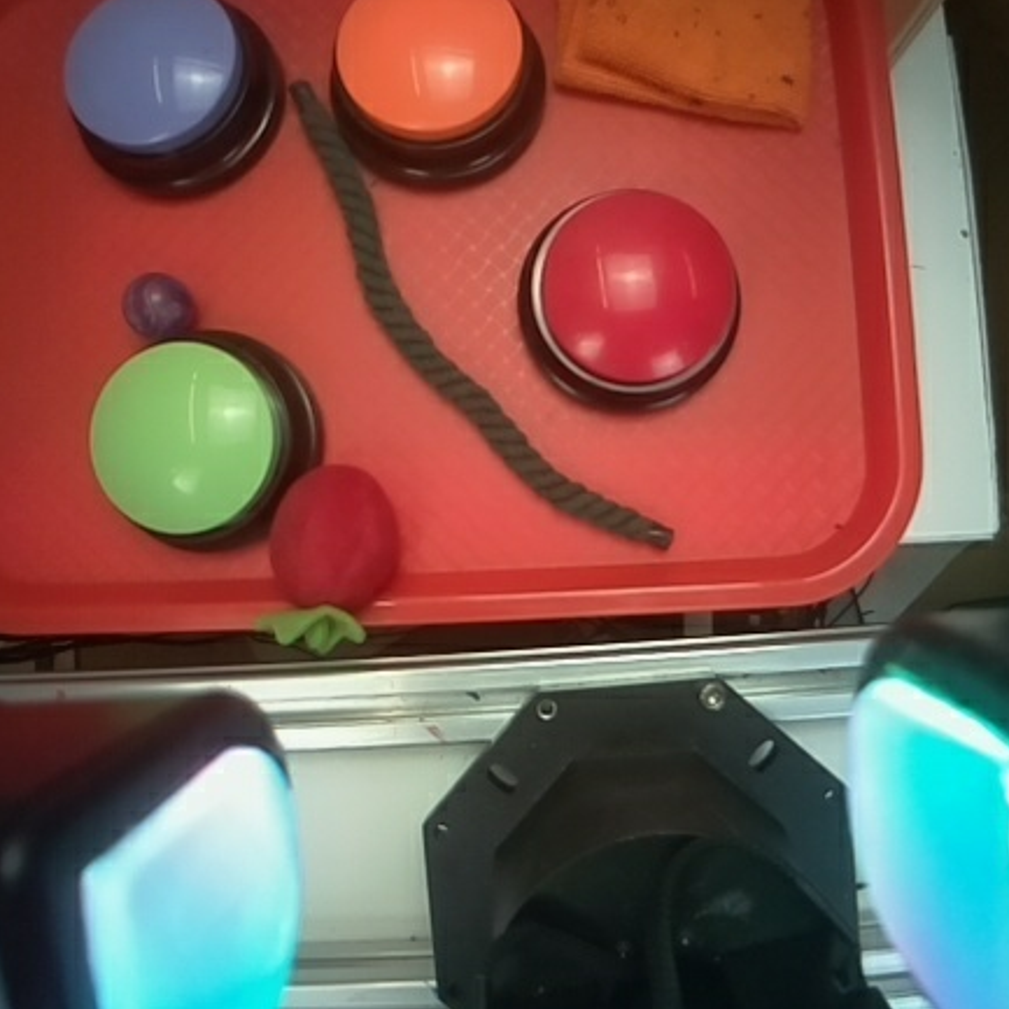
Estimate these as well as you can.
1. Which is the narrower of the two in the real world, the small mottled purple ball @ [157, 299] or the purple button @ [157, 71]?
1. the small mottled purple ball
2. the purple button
1. the small mottled purple ball
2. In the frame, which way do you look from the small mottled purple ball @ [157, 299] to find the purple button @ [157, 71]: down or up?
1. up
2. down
1. up
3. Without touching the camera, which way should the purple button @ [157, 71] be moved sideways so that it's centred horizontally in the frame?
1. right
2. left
1. right
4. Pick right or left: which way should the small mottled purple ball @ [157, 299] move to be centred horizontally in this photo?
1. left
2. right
2. right
